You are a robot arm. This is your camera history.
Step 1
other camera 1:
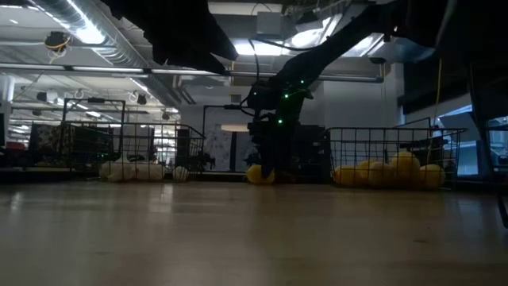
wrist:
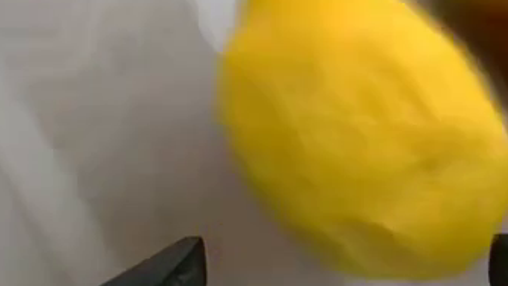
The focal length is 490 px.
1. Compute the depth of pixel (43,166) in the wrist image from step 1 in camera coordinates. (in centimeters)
12.1
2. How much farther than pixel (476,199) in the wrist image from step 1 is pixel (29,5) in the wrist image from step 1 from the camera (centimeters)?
4.1
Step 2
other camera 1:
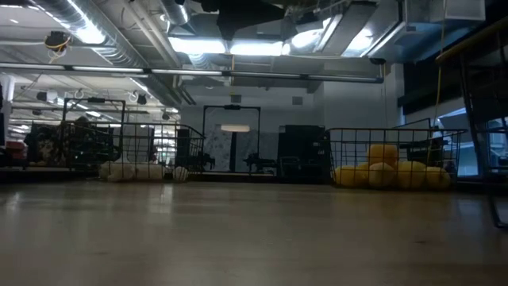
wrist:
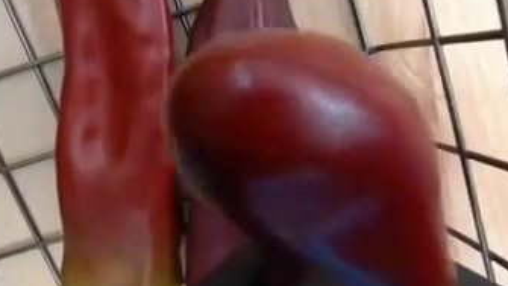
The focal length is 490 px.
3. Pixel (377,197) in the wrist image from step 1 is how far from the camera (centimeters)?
7.8
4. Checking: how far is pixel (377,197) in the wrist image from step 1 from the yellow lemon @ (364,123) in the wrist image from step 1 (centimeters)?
1.2
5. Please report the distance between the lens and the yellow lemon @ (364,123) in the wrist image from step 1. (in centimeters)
7.7
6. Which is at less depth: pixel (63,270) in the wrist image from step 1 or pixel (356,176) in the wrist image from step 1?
pixel (356,176) in the wrist image from step 1
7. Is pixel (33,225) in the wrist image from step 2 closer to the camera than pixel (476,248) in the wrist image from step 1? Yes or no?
No.
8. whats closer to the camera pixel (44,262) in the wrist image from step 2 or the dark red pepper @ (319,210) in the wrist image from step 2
dark red pepper @ (319,210) in the wrist image from step 2
